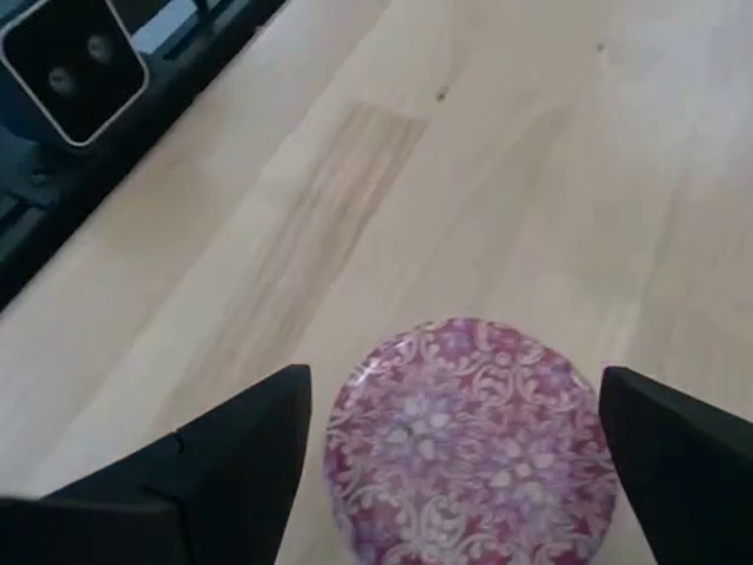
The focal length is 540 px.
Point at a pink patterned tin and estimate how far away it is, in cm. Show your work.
Location: (464, 442)
Edge pixels: (329, 494), (602, 434)
Size in pixels = sqrt((602 - 329)^2 + (494 - 434)^2) = 280 px
Actual size ≈ 5.4 cm
Depth = focal length * actual size / size in pixels = 540 * 5.4 / 280 = 10.4 cm
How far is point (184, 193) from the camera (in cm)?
19.4
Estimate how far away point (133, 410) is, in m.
0.15
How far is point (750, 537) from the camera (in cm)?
6.6
